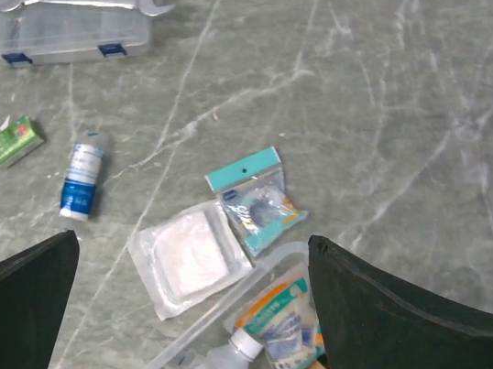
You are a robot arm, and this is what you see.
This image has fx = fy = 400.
What is the projected distance from the fingertips to the teal packet at x=247, y=184 along the approach direction? Use cm. Leave out the unit.
19.7

How far to the side of the end effector does the teal packet at x=247, y=184 lie? Use cm. Leave out the unit. Use signs: + is right.
5.0

